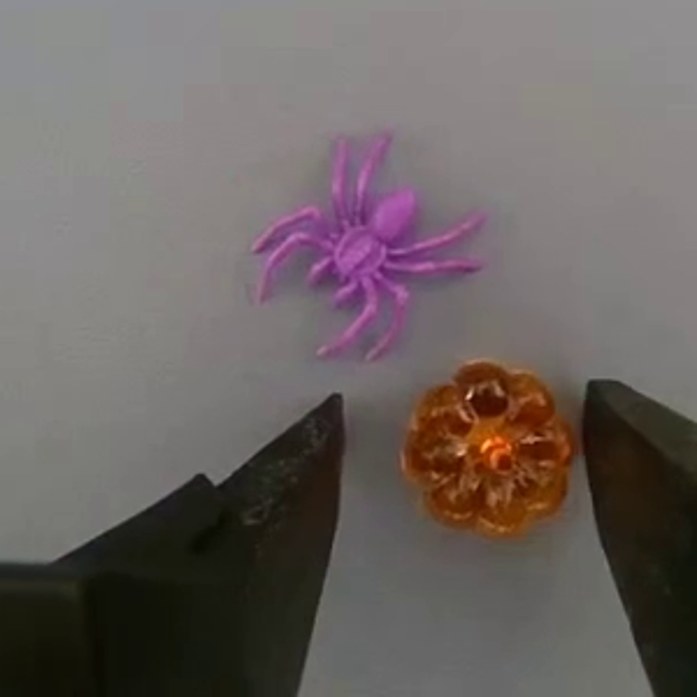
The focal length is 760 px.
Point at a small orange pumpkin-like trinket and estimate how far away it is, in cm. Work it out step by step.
Location: (491, 444)
Edge pixels: (410, 428), (568, 467)
Size in the image = √((568 − 410)² + (467 − 428)²) = 163 px
Real size ≈ 2.1 cm
Distance = focal length × real size / size in the image = 760 × 2.1 / 163 = 9.8 cm
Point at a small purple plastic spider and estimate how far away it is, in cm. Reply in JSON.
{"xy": [356, 235], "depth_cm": 10.8}
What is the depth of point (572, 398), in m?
0.110
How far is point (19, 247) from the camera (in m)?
0.105
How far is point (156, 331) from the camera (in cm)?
10.6
